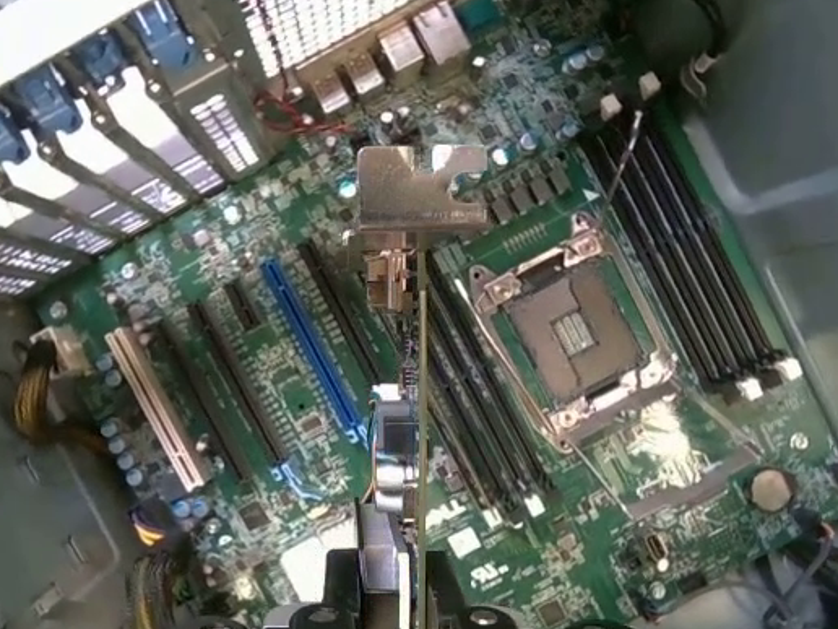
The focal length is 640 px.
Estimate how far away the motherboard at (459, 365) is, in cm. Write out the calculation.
True span ≈ 30.6 cm
Opposite edges: (176, 523), (727, 217)
Span in pixels = √((727 − 176)² + (523 − 217)²) = 630 px
Depth = focal length × true span ÷ span in pixels = 640 × 30.6 ÷ 630 = 31.1 cm
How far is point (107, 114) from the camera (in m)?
0.205
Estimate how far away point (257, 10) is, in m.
0.218
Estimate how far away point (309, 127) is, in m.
0.295
